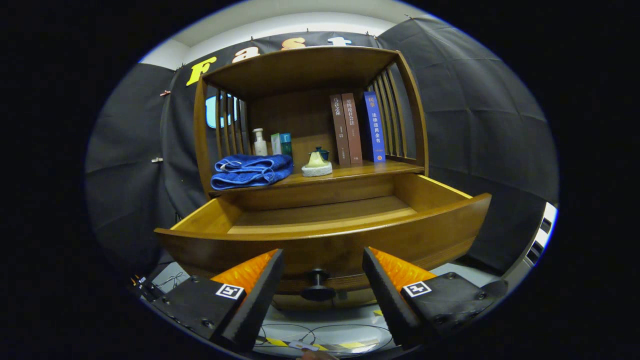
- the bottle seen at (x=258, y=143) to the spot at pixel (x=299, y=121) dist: 20.3 centimeters
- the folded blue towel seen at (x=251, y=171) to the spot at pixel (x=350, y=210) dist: 26.4 centimeters
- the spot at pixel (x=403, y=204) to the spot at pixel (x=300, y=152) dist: 45.1 centimeters
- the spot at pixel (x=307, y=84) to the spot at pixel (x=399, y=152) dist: 44.6 centimeters
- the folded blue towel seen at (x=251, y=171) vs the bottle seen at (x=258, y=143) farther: the bottle
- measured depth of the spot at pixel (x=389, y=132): 48.6 centimeters
